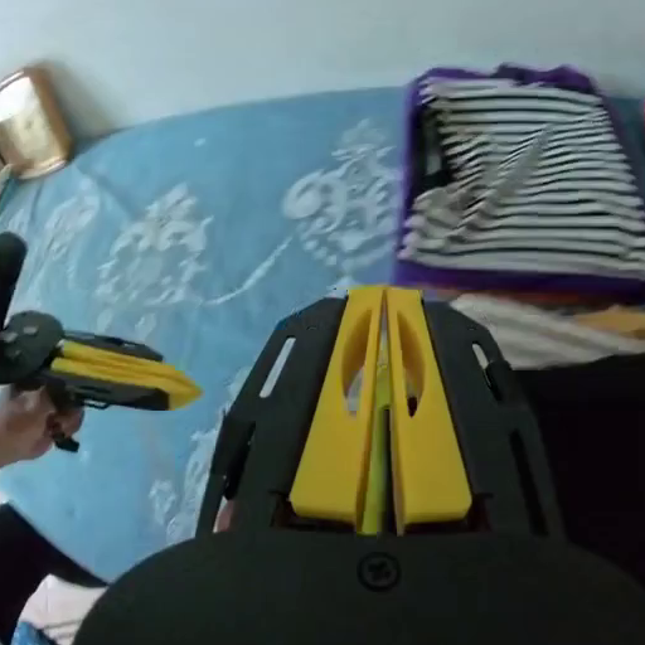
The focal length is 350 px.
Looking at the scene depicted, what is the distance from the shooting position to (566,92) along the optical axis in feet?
1.383

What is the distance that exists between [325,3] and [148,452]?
930 mm

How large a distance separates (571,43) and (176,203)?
960mm

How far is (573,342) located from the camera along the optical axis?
10.04 inches

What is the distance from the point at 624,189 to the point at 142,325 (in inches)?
31.36

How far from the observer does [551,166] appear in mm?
399

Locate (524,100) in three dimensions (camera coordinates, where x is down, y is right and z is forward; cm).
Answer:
(-36.3, 31.9, 44.1)

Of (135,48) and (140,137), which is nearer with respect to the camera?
(135,48)

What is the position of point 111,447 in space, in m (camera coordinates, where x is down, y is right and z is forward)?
(0.207, -0.354, 0.521)

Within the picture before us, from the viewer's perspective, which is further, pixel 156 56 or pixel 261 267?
pixel 156 56

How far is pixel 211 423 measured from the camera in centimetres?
49.5

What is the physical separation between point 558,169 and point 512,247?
0.166m

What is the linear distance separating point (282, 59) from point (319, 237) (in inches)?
20.90

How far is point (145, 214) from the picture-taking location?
2.469 ft

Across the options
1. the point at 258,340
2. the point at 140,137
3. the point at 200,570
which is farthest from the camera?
the point at 140,137

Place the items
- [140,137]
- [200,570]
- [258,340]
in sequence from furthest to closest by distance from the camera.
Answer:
[140,137] > [258,340] > [200,570]

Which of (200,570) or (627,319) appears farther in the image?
(627,319)

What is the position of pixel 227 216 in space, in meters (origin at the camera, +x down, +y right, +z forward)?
(-0.205, -0.190, 0.668)

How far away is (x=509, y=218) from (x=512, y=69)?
1.097 feet

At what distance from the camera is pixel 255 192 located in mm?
677

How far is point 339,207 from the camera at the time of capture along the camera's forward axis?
60.2 centimetres

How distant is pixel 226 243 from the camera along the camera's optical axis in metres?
0.637

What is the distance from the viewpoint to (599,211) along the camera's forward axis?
340mm
